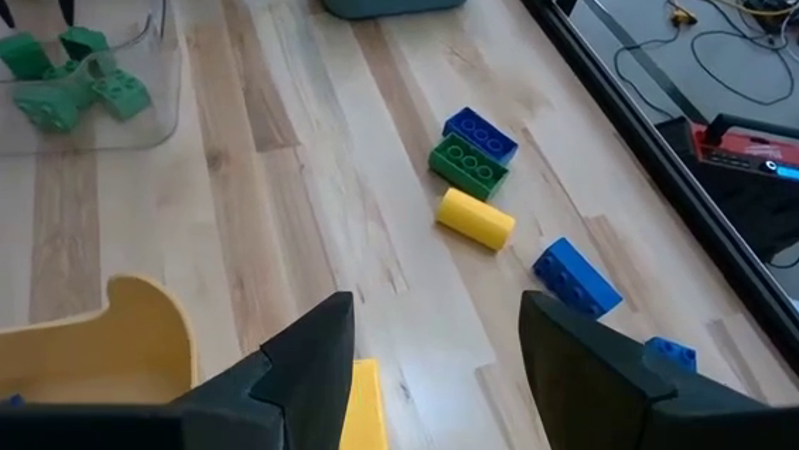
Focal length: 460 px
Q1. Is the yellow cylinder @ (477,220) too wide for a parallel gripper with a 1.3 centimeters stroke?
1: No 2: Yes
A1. 2: Yes

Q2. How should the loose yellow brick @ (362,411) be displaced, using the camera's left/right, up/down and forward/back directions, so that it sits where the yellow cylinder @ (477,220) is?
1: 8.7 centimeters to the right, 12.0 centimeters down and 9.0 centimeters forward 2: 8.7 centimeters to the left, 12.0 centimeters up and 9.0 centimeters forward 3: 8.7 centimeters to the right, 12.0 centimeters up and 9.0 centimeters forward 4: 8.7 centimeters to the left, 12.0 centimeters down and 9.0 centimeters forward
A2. 3: 8.7 centimeters to the right, 12.0 centimeters up and 9.0 centimeters forward

